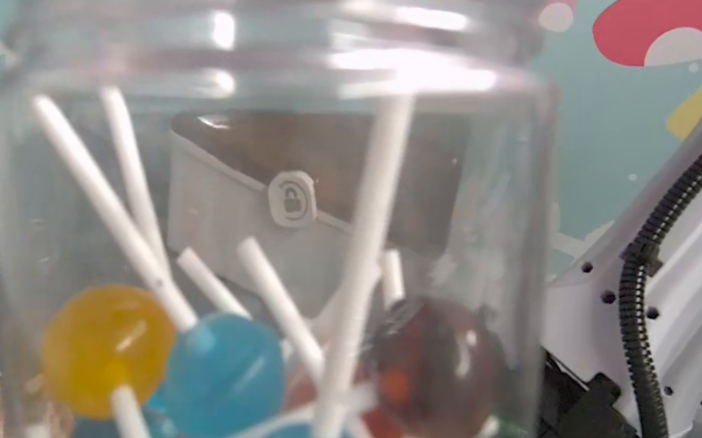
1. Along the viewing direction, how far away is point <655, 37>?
0.670 m
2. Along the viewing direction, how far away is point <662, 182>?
0.333 m
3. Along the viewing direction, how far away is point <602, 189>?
0.737 m
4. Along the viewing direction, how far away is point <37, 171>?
0.056 m
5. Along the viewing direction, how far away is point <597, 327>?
0.321 m
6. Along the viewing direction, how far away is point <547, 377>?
0.324 m
